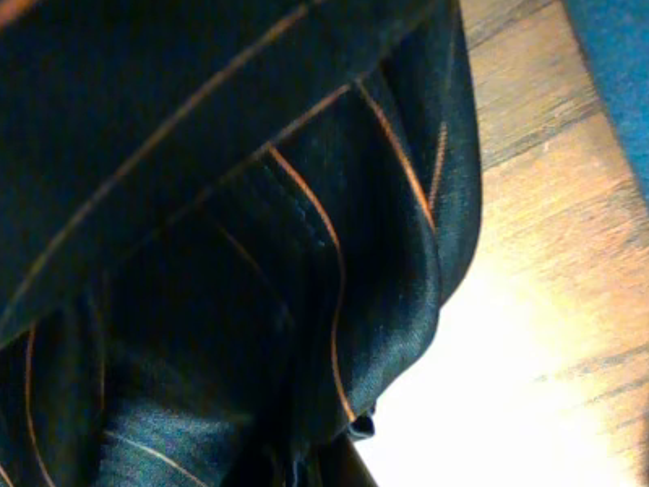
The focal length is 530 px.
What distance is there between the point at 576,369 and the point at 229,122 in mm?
90

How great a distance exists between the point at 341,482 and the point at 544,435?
79mm

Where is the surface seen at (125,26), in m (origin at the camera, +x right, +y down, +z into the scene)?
(-0.020, -0.022, 0.052)

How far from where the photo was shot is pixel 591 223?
86mm

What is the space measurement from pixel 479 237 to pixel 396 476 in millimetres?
67

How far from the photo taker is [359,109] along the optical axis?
6.6 cm

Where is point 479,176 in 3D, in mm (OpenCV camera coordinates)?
(21, -9, 74)

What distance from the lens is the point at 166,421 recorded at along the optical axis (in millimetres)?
88

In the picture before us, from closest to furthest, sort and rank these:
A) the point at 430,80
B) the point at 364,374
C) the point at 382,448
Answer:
the point at 430,80 → the point at 364,374 → the point at 382,448

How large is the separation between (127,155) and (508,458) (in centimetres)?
11.5

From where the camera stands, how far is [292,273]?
0.259 feet

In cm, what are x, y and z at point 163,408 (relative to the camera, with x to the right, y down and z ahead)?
(-2.7, 2.8, 8.7)

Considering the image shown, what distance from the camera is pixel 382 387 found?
9.0 centimetres

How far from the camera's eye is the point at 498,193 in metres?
0.078

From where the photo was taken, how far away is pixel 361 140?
0.223ft

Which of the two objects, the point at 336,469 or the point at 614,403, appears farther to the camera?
the point at 614,403

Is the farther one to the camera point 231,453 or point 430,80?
point 231,453

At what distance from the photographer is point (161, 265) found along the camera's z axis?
0.250 feet

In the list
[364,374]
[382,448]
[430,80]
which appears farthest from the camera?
[382,448]

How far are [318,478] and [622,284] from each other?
0.066 m

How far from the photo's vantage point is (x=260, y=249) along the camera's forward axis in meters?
0.076

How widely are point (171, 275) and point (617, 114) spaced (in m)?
0.063

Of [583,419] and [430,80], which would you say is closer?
[430,80]
